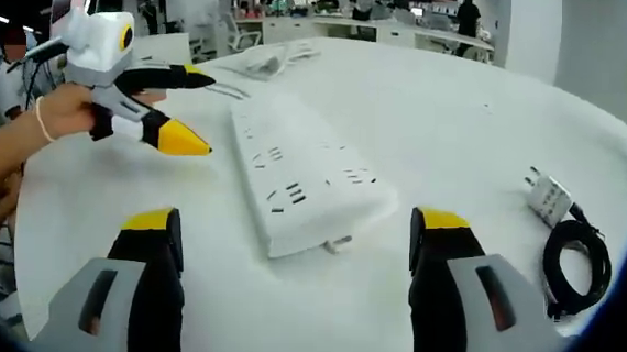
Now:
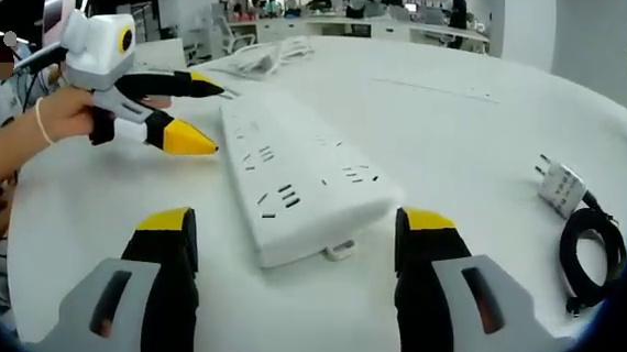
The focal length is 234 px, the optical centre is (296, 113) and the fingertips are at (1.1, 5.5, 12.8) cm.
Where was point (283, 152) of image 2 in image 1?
[290, 152]
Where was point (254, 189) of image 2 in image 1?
[264, 186]
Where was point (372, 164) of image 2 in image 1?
[371, 167]
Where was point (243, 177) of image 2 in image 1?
[253, 175]
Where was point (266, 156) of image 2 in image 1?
[275, 156]
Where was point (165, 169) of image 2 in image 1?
[163, 168]
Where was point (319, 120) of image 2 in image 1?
[324, 124]
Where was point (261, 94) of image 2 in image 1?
[268, 94]
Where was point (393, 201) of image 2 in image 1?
[390, 202]
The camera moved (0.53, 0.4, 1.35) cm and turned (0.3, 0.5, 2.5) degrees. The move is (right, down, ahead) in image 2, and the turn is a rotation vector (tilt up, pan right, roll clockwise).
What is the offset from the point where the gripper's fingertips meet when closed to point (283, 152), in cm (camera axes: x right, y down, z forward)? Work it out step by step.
Same point in image 1: (290, 152)
Lens distortion: small
With the camera's turn undone = (290, 152) rotated by (-0.3, -0.5, -2.5) degrees = (290, 154)
Shift in x = 290 - 283 = 7 px, too small to triangulate
Depth ~ 16.6 cm
Right of the camera = (x - centre x) * depth / focal length = (283 - 296) * 16.6 / 234 = -0.9 cm
Down from the camera = (y - centre y) * depth / focal length = (152 - 113) * 16.6 / 234 = 2.8 cm
From the fingertips = (right, down, depth) - fingertips = (-0.9, 2.8, 16.6) - (1.1, 5.5, 12.8) = (-2.0, -2.7, 3.8) cm
Between the fingers? no
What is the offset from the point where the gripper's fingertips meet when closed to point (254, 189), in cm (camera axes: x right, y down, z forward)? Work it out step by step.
Same point in image 1: (264, 186)
Lens distortion: small
With the camera's turn undone = (264, 186) rotated by (-0.3, -0.5, -2.5) degrees = (265, 189)
Shift in x = 265 - 254 = 11 px
Pixels from centre = 265 - 296 = -31 px
Depth = (focal length * move right - pixels from centre * move ahead) / shift = (234 * 0.53 - (-31) * 1.35) / 11 = (124.02 - (-41.85)) / 11 = 165.87 / 11 = 15.1 cm
Right of the camera ~ -2.8 cm
Down from the camera ~ 5.2 cm
From the fingertips = (right, down, depth) - fingertips = (-2.8, 5.2, 15.1) - (1.1, 5.5, 12.8) = (-3.9, -0.3, 2.3) cm
Between the fingers? no
